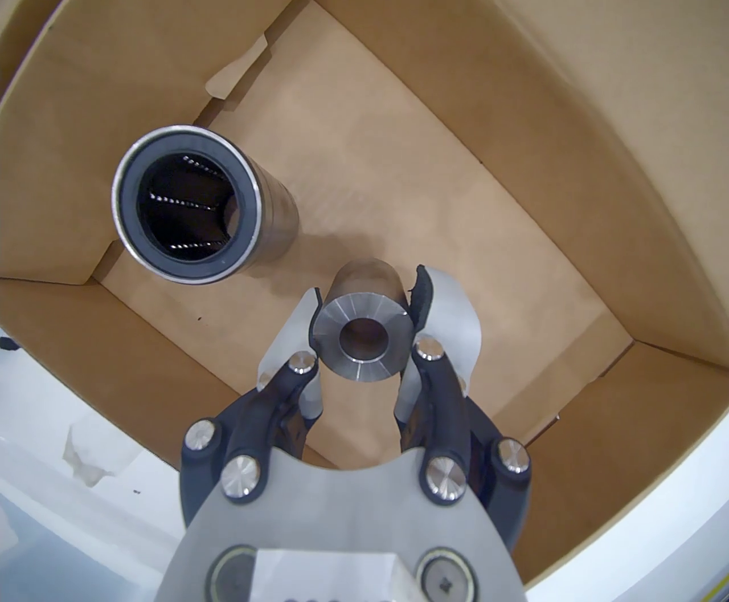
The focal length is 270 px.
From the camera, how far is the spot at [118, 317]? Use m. 0.151 m
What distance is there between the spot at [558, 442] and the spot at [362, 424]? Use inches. 5.0 in
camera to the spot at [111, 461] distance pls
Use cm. 10.2 cm
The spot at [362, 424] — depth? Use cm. 17.5 cm
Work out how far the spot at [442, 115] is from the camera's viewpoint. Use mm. 130 mm
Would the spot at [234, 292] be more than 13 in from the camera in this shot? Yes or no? No
